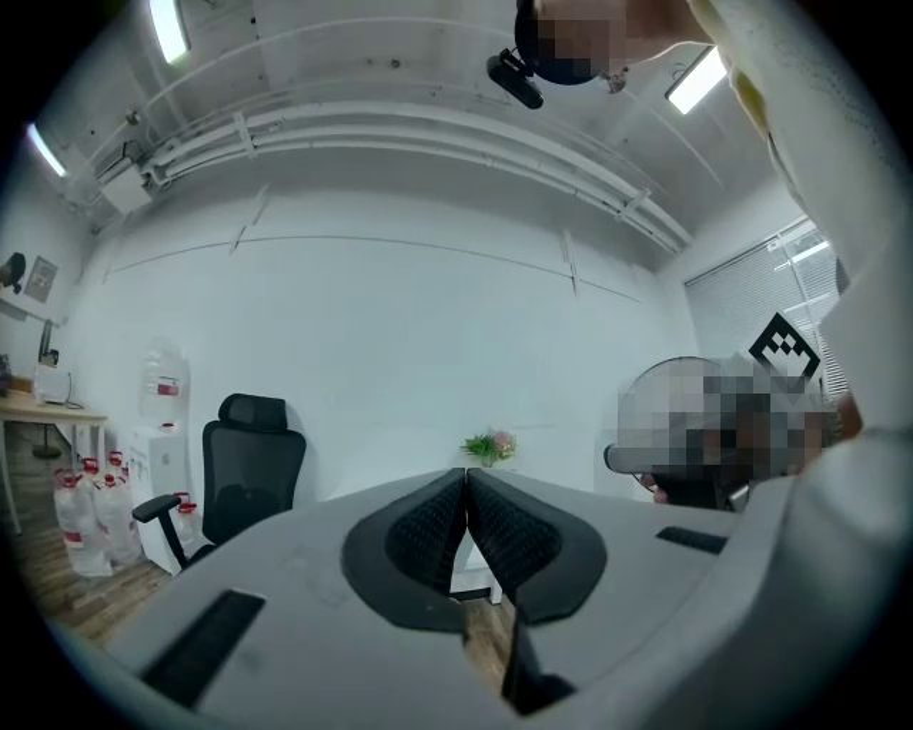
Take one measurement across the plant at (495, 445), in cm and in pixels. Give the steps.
Real span ≈ 22.4 cm
Opposite edges: (470, 456), (514, 437)
Span in pixels = √((514 − 470)² + (456 − 437)²) = 48 px
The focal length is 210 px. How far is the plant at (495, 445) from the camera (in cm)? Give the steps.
Depth = focal length × real span ÷ span in pixels = 210 × 22.4 ÷ 48 = 98.0 cm
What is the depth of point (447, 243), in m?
1.279
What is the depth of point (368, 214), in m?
1.200
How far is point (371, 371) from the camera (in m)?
1.019
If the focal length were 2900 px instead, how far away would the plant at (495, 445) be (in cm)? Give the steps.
Depth = focal length × real span ÷ span in pixels = 2900 × 22.4 ÷ 48 = 1353.3 cm
